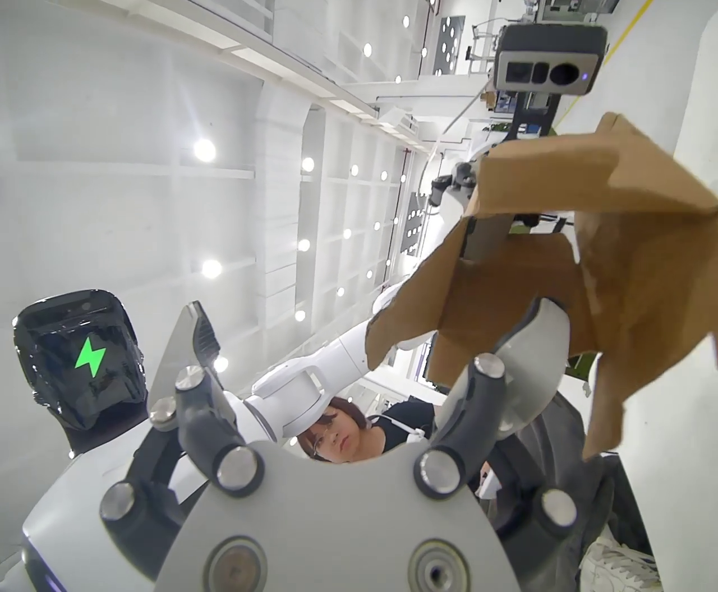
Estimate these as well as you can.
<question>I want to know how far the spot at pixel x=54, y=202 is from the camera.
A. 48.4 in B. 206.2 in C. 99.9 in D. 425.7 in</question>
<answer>C.</answer>
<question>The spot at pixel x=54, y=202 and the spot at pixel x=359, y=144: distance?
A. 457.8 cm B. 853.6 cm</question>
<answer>A.</answer>
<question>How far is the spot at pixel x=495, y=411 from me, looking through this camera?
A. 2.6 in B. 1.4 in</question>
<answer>A.</answer>
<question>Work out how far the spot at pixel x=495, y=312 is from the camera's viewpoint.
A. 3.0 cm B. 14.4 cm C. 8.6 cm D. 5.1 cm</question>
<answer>B.</answer>
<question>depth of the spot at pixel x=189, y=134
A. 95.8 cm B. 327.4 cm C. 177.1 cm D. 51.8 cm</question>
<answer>B.</answer>
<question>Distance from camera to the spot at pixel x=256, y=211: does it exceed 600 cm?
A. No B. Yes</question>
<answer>A.</answer>
